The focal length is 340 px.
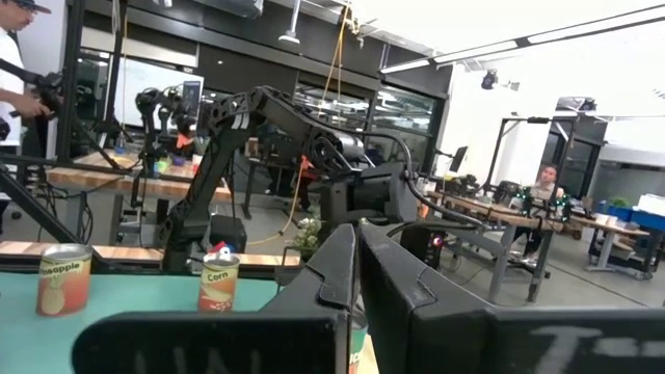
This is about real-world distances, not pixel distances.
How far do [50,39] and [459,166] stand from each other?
4.560 metres

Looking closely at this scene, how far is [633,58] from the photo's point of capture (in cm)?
354.5

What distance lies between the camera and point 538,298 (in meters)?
3.048

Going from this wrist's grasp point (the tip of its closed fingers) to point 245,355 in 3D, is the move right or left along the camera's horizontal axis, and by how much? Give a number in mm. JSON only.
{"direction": "left", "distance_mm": 19}

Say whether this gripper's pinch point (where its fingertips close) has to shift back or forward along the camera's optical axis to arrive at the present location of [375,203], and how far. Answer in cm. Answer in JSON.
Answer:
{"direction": "forward", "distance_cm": 30.8}

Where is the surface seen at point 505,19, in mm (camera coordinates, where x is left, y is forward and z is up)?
(-1690, 3217, 1596)

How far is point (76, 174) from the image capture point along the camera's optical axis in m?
1.473

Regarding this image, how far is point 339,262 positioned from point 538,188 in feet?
11.974

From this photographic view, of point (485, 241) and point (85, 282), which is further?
point (485, 241)

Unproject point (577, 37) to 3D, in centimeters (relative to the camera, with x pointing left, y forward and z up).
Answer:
(-187.4, 253.2, 111.6)

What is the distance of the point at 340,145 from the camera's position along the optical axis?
45.0cm

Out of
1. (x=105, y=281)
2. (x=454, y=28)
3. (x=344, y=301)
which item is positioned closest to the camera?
(x=344, y=301)

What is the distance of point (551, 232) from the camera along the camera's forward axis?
311.7 centimetres

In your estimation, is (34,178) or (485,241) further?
(485,241)

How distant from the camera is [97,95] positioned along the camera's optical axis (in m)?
3.548

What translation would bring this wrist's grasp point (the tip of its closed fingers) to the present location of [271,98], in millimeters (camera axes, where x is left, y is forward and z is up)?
(103, 435, 159)

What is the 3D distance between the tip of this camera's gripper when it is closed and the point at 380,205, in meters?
0.309

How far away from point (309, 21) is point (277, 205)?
250.1 centimetres

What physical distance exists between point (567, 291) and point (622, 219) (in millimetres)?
1743

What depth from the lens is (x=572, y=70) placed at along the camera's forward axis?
13.444ft

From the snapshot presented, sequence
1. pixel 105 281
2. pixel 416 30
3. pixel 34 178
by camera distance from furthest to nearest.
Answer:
pixel 416 30 → pixel 34 178 → pixel 105 281

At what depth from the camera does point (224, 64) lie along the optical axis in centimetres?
427.1

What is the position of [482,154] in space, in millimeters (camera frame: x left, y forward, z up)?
(-1999, 4405, 408)

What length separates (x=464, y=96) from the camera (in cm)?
493.2

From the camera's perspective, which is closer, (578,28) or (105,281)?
(105,281)

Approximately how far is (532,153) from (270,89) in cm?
409.3

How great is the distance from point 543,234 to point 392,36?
10.670 feet
